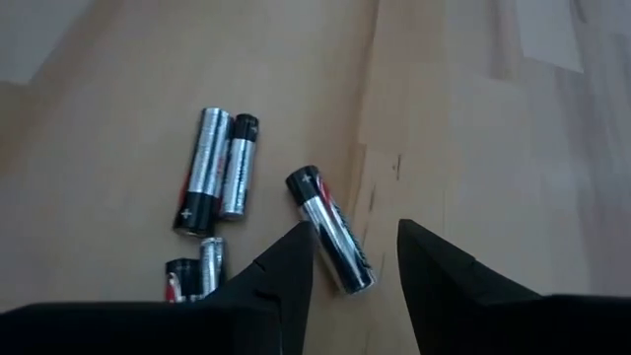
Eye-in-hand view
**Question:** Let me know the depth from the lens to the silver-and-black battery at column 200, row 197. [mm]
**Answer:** 110

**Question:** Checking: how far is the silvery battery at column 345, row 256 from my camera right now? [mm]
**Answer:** 112

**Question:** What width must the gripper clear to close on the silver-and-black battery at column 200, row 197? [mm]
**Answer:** 12

